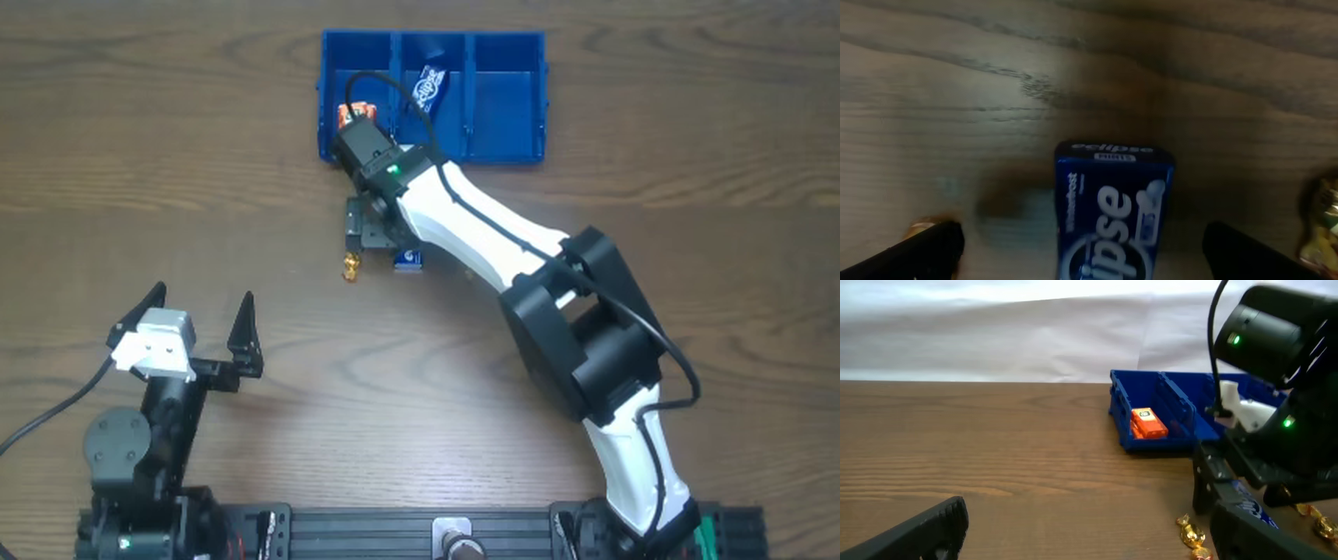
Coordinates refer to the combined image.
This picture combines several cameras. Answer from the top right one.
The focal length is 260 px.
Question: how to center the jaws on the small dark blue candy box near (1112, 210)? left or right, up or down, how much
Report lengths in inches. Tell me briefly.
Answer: Approximately 0.3 in right and 0.6 in up.

